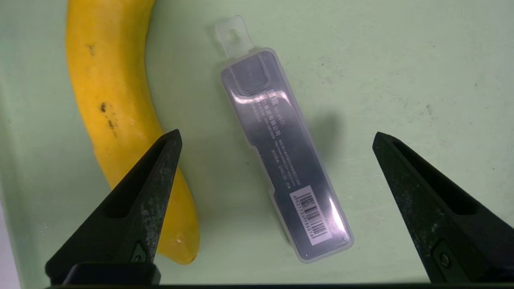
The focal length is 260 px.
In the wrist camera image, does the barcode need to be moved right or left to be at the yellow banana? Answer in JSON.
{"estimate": "left"}

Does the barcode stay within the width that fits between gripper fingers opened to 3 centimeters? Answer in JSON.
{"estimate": true}

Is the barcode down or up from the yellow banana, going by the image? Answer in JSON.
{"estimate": "down"}

